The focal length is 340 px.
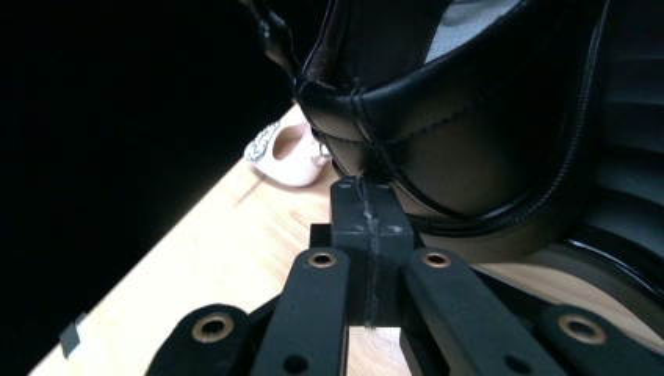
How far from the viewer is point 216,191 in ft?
1.560

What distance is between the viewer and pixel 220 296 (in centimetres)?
34.8

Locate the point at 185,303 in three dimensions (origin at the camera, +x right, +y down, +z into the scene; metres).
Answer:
(-0.156, 0.124, 0.363)

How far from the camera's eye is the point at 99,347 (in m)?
0.379

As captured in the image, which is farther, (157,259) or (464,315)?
(157,259)

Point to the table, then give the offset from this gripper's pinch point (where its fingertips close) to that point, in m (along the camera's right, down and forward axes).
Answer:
(235, 251), offset (-0.116, 0.065, 0.269)

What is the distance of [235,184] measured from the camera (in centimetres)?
46.7

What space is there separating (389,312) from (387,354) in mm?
179

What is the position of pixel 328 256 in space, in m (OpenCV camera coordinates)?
(-0.001, 0.015, 0.076)

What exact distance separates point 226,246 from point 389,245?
342 millimetres

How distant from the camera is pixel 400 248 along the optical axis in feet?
0.277

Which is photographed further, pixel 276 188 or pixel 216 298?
pixel 276 188

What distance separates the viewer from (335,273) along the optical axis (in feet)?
0.230

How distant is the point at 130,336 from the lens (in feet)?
1.207

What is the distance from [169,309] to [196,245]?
8.0 cm

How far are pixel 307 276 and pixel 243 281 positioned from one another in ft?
0.988

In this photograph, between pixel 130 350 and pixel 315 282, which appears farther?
pixel 130 350

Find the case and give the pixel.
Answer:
(470, 141)

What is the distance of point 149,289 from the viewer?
405mm
